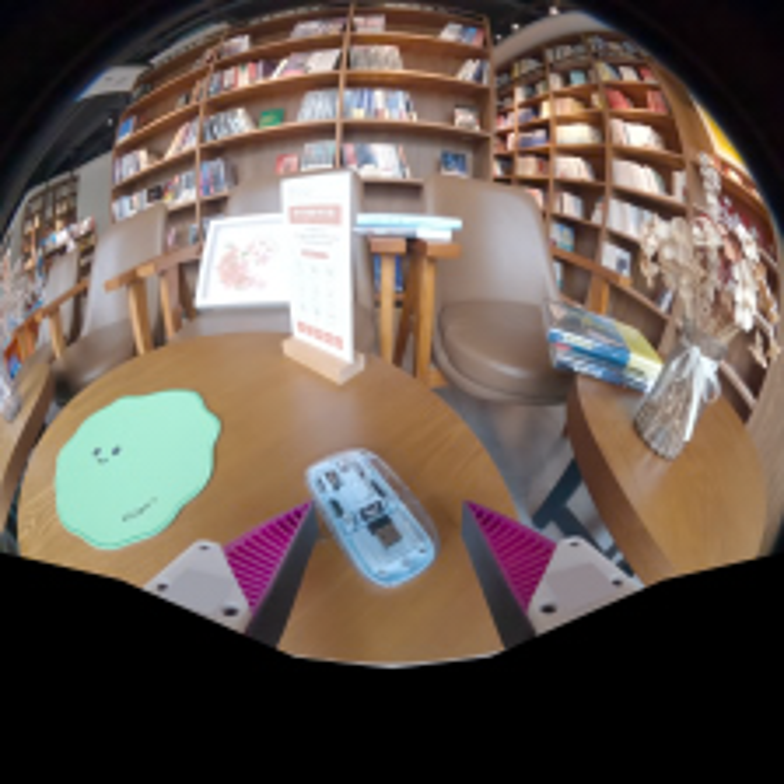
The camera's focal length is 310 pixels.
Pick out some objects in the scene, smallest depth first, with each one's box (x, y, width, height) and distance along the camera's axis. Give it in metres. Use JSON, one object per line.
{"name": "white menu sign", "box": [280, 172, 74, 192], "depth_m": 0.255}
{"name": "stack of books", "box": [542, 301, 120, 91], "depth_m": 0.375}
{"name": "stack of books", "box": [354, 214, 108, 28], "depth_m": 0.566}
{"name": "brown leather chair", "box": [172, 175, 202, 179], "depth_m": 0.760}
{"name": "brown leather chair", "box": [424, 175, 146, 231], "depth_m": 0.761}
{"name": "framed picture", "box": [196, 214, 94, 94], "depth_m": 0.763}
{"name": "stack of books", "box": [343, 144, 67, 34], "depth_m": 1.335}

